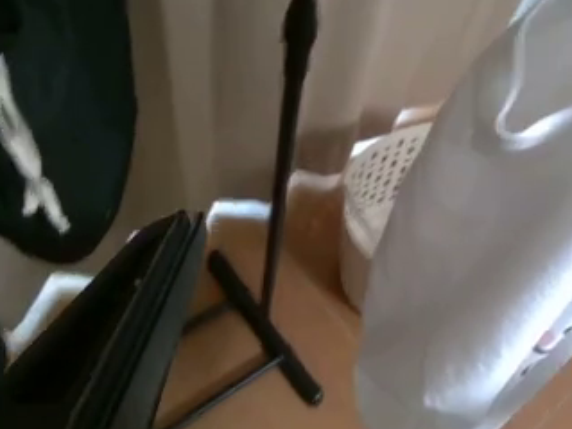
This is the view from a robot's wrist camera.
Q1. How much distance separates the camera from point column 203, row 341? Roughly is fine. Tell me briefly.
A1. It's about 1.2 metres away.

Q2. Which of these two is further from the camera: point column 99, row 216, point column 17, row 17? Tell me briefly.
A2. Point column 99, row 216 is farther.

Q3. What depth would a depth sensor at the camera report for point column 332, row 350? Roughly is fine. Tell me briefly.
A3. Estimated at 1.2 metres.

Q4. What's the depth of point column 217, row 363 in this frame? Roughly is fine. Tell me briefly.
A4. 1.2 metres.

